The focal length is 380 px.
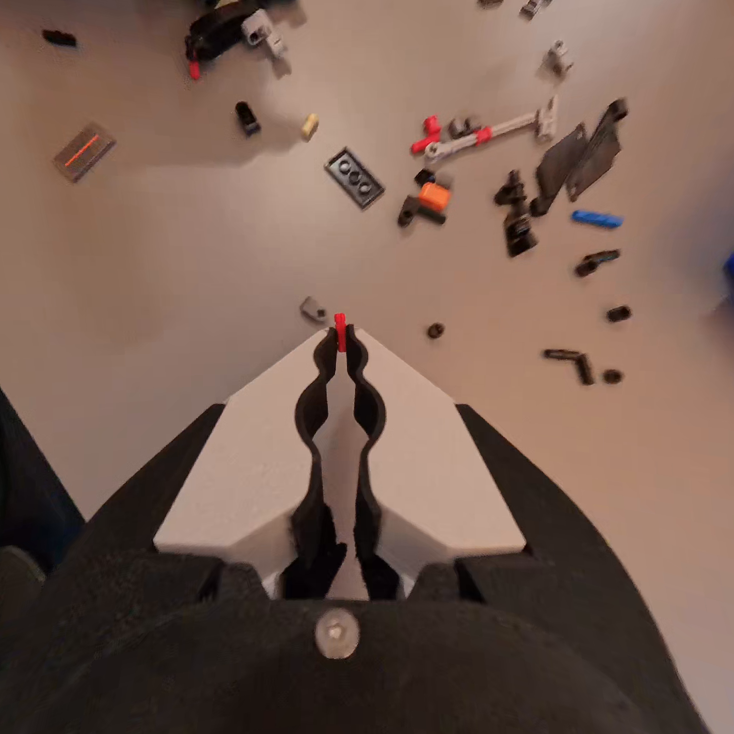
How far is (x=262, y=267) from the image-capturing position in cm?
20.1

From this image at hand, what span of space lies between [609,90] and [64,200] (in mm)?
304

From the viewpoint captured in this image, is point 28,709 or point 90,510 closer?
point 28,709

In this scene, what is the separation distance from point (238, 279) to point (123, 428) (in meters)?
0.10

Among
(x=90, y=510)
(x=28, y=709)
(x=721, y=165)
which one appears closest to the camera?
(x=28, y=709)

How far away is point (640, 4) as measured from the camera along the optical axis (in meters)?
0.23

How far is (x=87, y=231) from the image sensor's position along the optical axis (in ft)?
0.64

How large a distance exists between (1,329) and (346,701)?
245mm

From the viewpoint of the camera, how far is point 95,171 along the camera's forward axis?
0.652ft

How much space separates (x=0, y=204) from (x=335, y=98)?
0.624 feet

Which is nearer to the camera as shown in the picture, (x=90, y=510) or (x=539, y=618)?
(x=539, y=618)

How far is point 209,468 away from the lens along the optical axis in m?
0.07

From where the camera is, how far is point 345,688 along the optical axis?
4.4 cm

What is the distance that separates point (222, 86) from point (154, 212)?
8.0cm

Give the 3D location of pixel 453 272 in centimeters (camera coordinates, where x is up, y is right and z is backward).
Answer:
(5.0, 4.5, -20.8)

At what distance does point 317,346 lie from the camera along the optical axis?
0.384 feet

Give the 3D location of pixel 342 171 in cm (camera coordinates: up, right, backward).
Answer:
(10.5, -1.4, -20.5)

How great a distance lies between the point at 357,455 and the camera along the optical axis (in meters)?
0.20

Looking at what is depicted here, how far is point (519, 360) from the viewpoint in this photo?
20.6cm

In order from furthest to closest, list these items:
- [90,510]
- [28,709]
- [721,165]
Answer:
[721,165] > [90,510] > [28,709]

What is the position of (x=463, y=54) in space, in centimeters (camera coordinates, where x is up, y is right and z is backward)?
(17.4, 5.2, -21.9)

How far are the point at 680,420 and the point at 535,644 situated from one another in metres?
0.21

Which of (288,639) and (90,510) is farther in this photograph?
(90,510)
